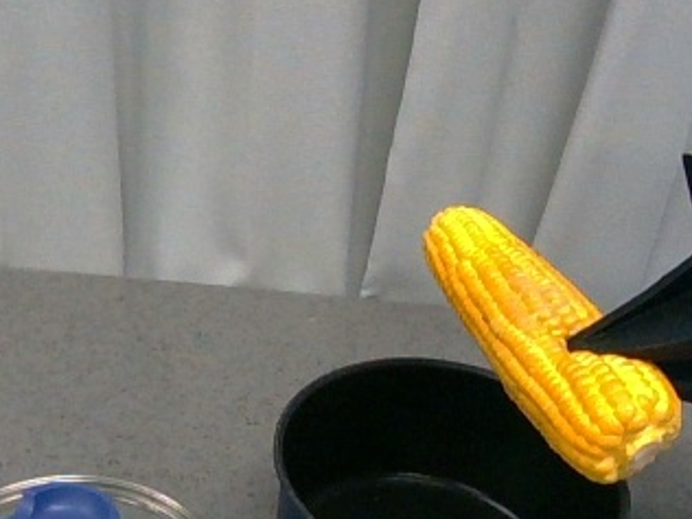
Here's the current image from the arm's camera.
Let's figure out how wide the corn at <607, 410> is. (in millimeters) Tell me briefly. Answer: A gripper closing on the corn at <607, 410> needs an opening of about 46 millimeters.
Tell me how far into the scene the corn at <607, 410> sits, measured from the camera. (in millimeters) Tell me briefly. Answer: The corn at <607, 410> appears at a camera distance of 311 millimeters.
